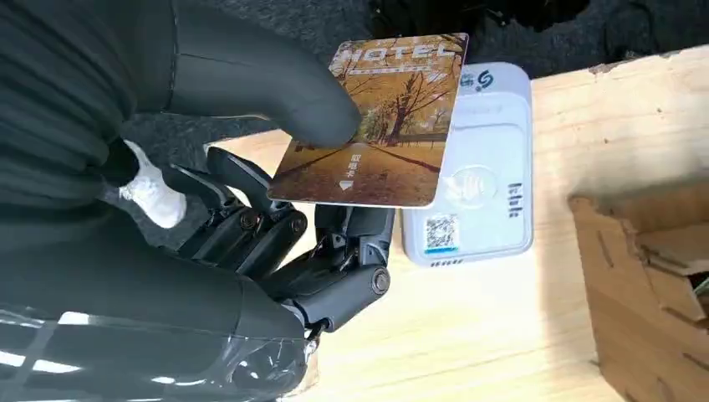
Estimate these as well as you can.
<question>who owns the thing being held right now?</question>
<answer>Can't tell who owns it from a photo.</answer>
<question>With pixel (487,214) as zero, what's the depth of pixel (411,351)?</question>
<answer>52 millimetres</answer>
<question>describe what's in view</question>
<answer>A black robotic hand is holding a hotel card with an autumn tree scene on it, next to a white rounded device on a light surface, with a brown box-like structure at the right.</answer>
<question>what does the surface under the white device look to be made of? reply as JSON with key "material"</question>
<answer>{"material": "wood"}</answer>
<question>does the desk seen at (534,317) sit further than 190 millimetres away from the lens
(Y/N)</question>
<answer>Y</answer>
